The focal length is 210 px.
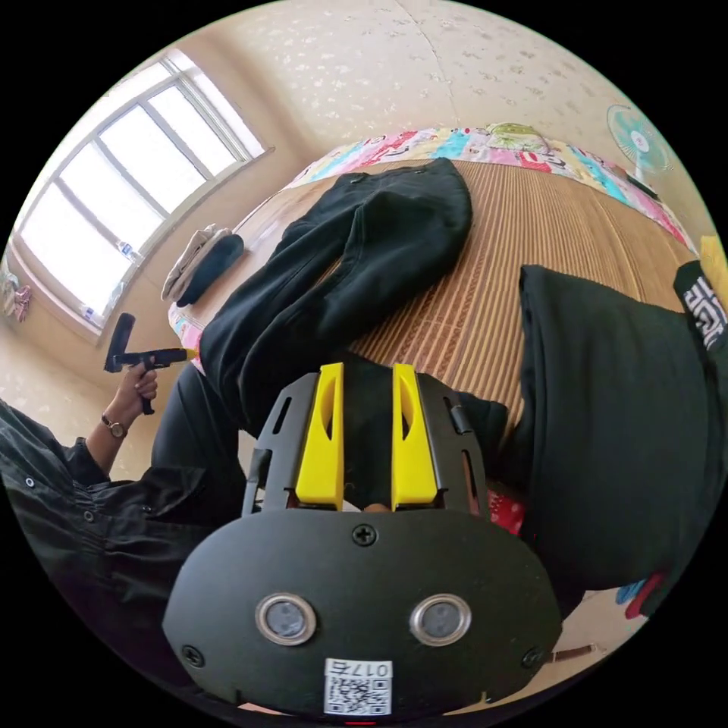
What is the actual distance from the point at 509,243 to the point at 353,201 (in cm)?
37.3

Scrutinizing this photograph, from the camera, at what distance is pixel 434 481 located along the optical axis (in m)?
0.06

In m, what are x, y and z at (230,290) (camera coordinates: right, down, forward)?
(-0.358, -0.220, 0.505)

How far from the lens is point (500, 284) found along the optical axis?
0.23m

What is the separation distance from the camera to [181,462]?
29.6cm

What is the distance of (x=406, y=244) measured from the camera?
283 millimetres

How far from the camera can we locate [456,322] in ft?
0.76

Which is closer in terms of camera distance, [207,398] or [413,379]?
[413,379]

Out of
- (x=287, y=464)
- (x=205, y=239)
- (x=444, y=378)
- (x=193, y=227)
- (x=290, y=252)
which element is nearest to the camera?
(x=287, y=464)

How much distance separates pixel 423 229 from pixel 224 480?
1.825 feet

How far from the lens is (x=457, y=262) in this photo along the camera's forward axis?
0.27 meters

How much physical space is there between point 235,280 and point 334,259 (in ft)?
1.22

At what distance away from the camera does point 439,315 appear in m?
0.24

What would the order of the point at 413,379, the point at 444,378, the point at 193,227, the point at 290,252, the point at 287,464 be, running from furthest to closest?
1. the point at 193,227
2. the point at 290,252
3. the point at 444,378
4. the point at 413,379
5. the point at 287,464

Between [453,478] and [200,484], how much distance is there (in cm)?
41.0

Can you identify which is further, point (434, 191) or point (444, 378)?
point (434, 191)

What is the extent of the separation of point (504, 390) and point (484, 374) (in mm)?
26

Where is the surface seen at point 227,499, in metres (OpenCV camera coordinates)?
(-0.242, 0.236, 0.304)

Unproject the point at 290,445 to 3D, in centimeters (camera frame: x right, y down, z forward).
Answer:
(-2.6, 2.8, 7.4)

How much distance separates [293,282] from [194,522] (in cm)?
45.0

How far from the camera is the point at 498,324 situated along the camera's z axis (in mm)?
213

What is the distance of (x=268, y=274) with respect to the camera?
336mm

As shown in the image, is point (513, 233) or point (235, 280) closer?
point (513, 233)
